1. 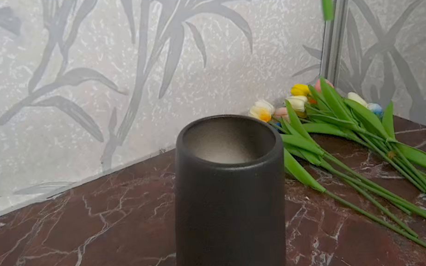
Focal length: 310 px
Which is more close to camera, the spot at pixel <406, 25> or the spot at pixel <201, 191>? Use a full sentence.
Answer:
Between the spot at pixel <201, 191> and the spot at pixel <406, 25>, the nearer to the camera turns out to be the spot at pixel <201, 191>.
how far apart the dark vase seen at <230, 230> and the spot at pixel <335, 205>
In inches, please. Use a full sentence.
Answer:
The distance separating the dark vase seen at <230, 230> and the spot at pixel <335, 205> is roughly 12.6 inches.
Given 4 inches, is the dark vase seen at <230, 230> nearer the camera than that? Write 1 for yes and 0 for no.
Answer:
0
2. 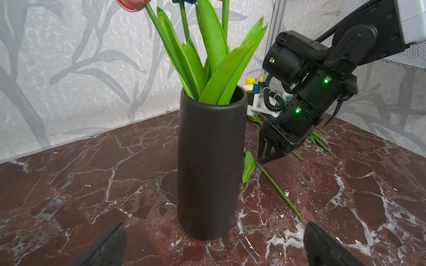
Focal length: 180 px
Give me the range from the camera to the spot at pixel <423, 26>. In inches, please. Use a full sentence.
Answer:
The distance from the camera to the spot at pixel <423, 26> comes out to 7.1 inches.
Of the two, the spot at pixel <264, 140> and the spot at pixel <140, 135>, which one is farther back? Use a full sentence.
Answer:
For the spot at pixel <264, 140> versus the spot at pixel <140, 135>, the deeper object is the spot at pixel <140, 135>.
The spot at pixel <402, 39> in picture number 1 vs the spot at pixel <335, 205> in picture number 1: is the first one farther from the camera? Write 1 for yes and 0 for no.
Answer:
1
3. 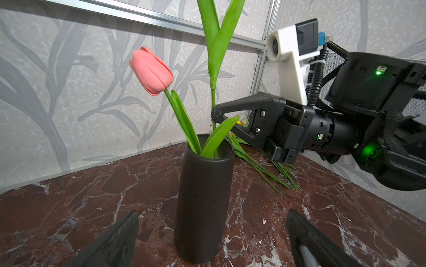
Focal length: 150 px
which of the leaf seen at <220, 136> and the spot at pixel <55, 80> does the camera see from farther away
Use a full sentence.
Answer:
Comparing how far the leaf seen at <220, 136> and the spot at pixel <55, 80> are from the camera, the farther is the spot at pixel <55, 80>.
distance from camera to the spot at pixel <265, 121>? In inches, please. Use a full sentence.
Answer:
The spot at pixel <265, 121> lies at roughly 7.3 inches from the camera.
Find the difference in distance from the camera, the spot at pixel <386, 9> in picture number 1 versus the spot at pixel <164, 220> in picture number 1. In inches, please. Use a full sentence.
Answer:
Compared with the spot at pixel <164, 220> in picture number 1, the spot at pixel <386, 9> in picture number 1 is farther from the lens by 10.2 inches.
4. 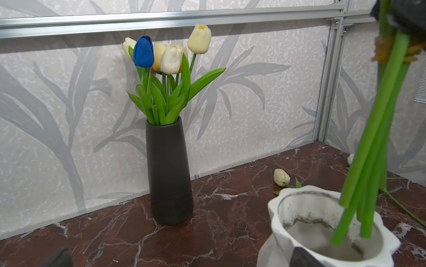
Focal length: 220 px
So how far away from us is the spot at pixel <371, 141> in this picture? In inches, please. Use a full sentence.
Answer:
Relative to the camera, the spot at pixel <371, 141> sits at a depth of 4.6 inches.
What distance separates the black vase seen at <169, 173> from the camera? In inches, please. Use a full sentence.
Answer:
The distance from the camera to the black vase seen at <169, 173> comes out to 16.7 inches.
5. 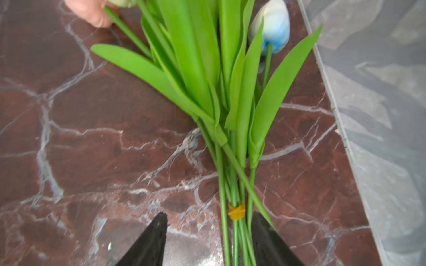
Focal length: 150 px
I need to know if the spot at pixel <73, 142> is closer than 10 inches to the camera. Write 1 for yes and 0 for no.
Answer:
1
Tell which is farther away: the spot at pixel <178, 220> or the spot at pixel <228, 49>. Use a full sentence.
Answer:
Between the spot at pixel <178, 220> and the spot at pixel <228, 49>, the one lying at greater depth is the spot at pixel <178, 220>.
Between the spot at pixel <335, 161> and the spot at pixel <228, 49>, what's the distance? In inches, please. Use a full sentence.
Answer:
The 3D distance between the spot at pixel <335, 161> and the spot at pixel <228, 49> comes to 6.2 inches.
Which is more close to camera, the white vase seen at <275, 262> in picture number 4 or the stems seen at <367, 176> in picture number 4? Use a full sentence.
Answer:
Of the stems seen at <367, 176> in picture number 4 and the white vase seen at <275, 262> in picture number 4, the one nearer the lens is the stems.
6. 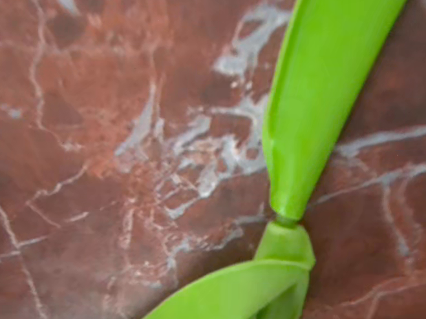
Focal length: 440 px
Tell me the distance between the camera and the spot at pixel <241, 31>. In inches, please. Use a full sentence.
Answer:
The depth of the spot at pixel <241, 31> is 4.1 inches.
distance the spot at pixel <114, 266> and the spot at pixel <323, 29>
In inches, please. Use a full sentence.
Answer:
The estimated distance from the spot at pixel <323, 29> to the spot at pixel <114, 266> is 3.1 inches.
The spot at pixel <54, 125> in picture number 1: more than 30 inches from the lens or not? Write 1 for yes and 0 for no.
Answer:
0
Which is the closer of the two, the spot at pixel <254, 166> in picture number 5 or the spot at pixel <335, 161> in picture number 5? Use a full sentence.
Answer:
Of the two, the spot at pixel <254, 166> in picture number 5 and the spot at pixel <335, 161> in picture number 5, the one nearest the camera is the spot at pixel <254, 166> in picture number 5.
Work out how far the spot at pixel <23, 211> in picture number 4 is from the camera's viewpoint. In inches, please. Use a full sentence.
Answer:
The estimated depth of the spot at pixel <23, 211> in picture number 4 from the camera is 17.9 inches.
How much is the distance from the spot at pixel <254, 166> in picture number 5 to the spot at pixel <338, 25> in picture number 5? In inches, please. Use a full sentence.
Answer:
From the spot at pixel <254, 166> in picture number 5 to the spot at pixel <338, 25> in picture number 5 it is 7.6 inches.
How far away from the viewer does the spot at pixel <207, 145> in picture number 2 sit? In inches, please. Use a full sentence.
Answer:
In camera coordinates, the spot at pixel <207, 145> in picture number 2 has a depth of 7.4 inches.
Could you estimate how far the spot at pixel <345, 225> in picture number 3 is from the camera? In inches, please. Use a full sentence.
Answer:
The photo places the spot at pixel <345, 225> in picture number 3 at a depth of 15.1 inches.
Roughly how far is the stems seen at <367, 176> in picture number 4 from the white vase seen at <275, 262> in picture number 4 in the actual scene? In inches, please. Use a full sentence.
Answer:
Taking depth into account, the stems seen at <367, 176> in picture number 4 and the white vase seen at <275, 262> in picture number 4 are 3.2 inches apart.
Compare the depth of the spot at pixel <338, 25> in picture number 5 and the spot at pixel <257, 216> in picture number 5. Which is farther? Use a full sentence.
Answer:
Looking at the spot at pixel <338, 25> in picture number 5 and the spot at pixel <257, 216> in picture number 5, the one further back is the spot at pixel <338, 25> in picture number 5.
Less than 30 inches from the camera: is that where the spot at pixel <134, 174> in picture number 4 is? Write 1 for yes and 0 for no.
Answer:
1
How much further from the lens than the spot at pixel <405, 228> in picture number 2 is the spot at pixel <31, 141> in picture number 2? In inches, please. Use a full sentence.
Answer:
The spot at pixel <31, 141> in picture number 2 sits deeper in the scene than the spot at pixel <405, 228> in picture number 2, by 4.6 inches.
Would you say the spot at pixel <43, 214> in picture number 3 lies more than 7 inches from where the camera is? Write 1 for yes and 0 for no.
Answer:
1
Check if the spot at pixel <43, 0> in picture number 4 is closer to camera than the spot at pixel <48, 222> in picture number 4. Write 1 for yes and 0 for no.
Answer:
1
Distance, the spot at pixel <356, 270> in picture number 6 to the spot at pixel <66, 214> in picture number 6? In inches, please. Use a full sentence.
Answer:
A string stretched from the spot at pixel <356, 270> in picture number 6 to the spot at pixel <66, 214> in picture number 6 would measure 3.0 inches.
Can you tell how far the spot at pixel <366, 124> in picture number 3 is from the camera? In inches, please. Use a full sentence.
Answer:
Along the camera's viewing axis, the spot at pixel <366, 124> in picture number 3 is 7.7 inches out.
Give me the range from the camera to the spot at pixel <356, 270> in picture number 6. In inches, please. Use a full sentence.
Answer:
By my estimate, the spot at pixel <356, 270> in picture number 6 is 3.9 inches from the camera.
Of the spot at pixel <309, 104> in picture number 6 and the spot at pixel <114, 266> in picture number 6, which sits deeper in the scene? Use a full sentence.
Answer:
Of the pair the spot at pixel <309, 104> in picture number 6 and the spot at pixel <114, 266> in picture number 6, the one farther out is the spot at pixel <114, 266> in picture number 6.
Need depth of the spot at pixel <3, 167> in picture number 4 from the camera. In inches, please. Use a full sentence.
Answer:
The range from the camera to the spot at pixel <3, 167> in picture number 4 is 16.1 inches.
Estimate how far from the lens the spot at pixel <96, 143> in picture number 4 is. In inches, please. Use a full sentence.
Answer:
The spot at pixel <96, 143> in picture number 4 has a depth from the camera of 19.6 inches.
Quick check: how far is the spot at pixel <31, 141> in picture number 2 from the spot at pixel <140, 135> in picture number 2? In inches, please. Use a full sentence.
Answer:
The 3D distance between the spot at pixel <31, 141> in picture number 2 and the spot at pixel <140, 135> in picture number 2 comes to 9.6 inches.
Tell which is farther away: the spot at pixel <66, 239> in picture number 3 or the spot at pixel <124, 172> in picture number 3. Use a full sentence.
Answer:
Given the spot at pixel <66, 239> in picture number 3 and the spot at pixel <124, 172> in picture number 3, the farther one from the lens is the spot at pixel <124, 172> in picture number 3.
